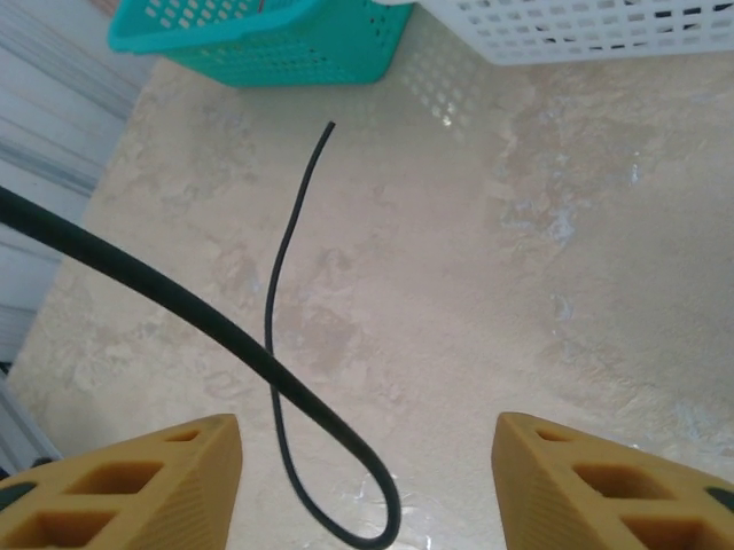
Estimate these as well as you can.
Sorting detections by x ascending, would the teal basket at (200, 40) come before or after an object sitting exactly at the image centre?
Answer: Before.
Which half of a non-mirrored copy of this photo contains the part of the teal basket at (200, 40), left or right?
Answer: Left.
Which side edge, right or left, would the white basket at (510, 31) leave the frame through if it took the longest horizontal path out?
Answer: Left.
